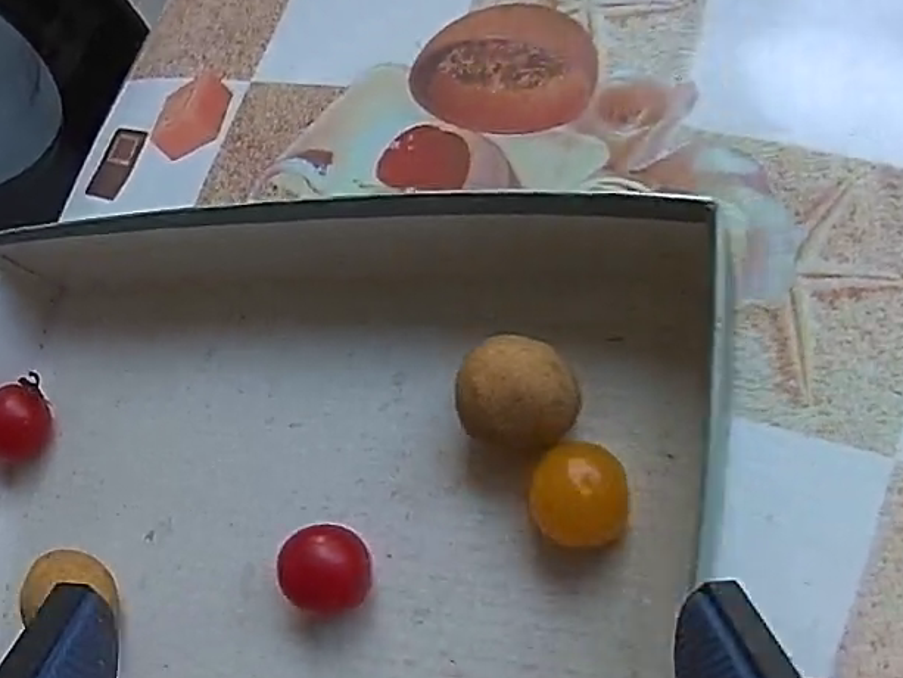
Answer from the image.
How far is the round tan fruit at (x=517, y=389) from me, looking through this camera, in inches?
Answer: ~6.9 in.
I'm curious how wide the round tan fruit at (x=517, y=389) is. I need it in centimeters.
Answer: ~2.5 cm.
